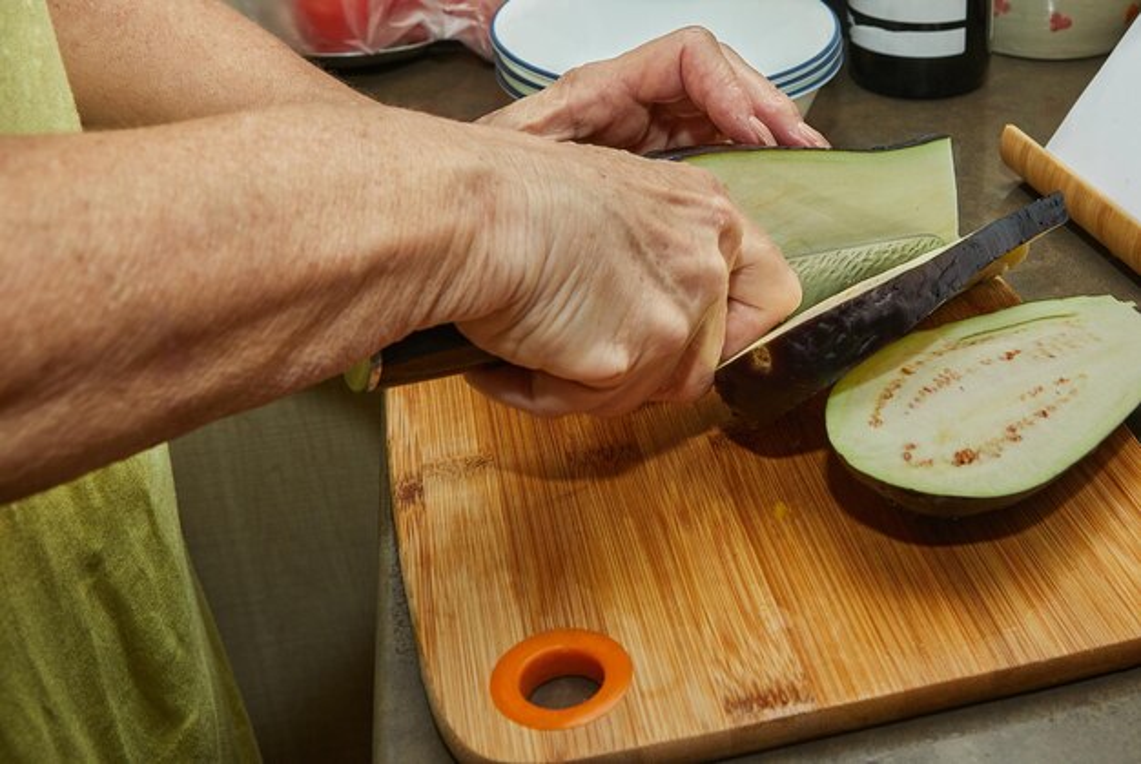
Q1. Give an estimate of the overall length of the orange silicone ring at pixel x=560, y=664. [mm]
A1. roughly 50 millimeters

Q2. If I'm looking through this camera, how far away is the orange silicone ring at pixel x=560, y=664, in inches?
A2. roughly 28.0 inches

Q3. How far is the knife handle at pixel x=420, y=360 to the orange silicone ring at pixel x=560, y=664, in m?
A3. roughly 0.120 meters

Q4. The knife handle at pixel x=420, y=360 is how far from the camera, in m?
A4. roughly 0.693 meters

